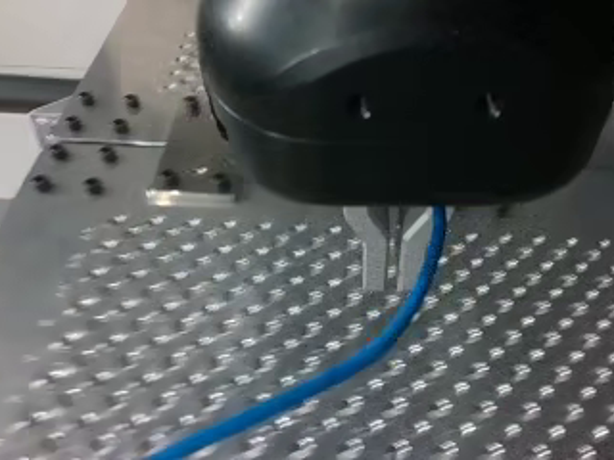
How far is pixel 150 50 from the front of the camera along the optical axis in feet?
1.549

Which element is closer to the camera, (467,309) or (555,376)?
(555,376)

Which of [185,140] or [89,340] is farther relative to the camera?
[185,140]

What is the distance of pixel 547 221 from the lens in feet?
1.134

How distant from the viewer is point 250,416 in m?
0.249

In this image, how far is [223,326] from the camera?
0.932ft

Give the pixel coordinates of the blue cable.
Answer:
(359, 353)

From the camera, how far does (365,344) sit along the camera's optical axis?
10.96 inches

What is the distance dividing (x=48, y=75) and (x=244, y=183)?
233 millimetres

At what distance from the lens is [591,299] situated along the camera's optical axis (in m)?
0.302

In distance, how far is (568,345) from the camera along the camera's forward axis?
0.919ft

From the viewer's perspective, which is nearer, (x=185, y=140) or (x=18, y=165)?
(x=185, y=140)

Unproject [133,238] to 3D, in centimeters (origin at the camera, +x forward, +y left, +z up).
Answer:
(32.5, 9.4, -0.5)

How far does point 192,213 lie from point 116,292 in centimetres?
6.6

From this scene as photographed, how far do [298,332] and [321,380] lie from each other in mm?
30

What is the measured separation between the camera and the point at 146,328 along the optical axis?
282mm

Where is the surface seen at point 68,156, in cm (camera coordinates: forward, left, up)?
(37.5, 14.7, 4.5)

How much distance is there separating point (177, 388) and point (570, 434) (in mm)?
174
